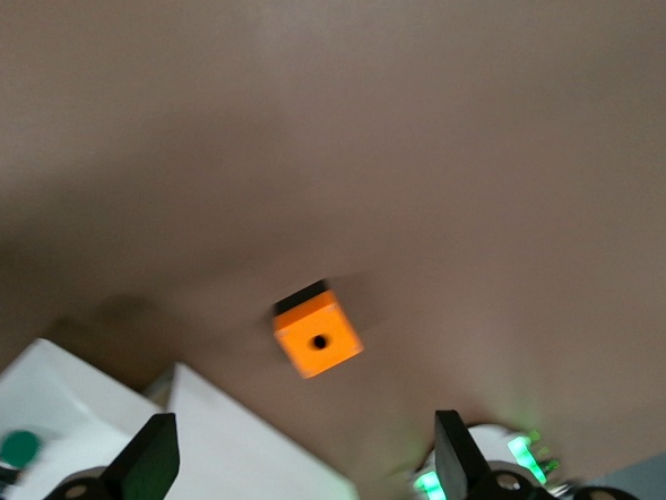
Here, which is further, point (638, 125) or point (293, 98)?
point (638, 125)

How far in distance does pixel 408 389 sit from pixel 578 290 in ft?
0.918

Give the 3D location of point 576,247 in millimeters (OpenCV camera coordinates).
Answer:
(327, -4, 583)

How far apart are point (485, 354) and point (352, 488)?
30.9cm

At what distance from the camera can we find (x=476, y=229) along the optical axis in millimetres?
547

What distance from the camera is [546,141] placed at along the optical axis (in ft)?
1.695

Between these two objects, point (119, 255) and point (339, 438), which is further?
point (339, 438)

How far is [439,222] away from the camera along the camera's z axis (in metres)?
0.535

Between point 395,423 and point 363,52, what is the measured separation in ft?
1.684

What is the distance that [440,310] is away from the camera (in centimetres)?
58.8

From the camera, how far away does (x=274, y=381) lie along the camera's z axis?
58.7 cm

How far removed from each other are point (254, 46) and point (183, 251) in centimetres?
23.1

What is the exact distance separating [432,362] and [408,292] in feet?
0.416

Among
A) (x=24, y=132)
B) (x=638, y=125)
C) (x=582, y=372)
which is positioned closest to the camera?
(x=24, y=132)

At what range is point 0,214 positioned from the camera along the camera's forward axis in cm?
44.8

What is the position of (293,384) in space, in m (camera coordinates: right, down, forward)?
(-0.054, 0.183, 0.595)

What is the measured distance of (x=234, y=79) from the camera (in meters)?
0.436

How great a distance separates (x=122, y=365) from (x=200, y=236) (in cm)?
20.0

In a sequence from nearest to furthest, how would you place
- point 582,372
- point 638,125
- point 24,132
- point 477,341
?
1. point 24,132
2. point 638,125
3. point 477,341
4. point 582,372

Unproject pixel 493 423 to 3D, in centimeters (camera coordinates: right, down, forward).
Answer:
(25.8, 28.0, 69.4)

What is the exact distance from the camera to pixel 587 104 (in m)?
0.507

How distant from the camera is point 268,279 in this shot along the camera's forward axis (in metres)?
0.528

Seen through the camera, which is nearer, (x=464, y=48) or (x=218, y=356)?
(x=464, y=48)
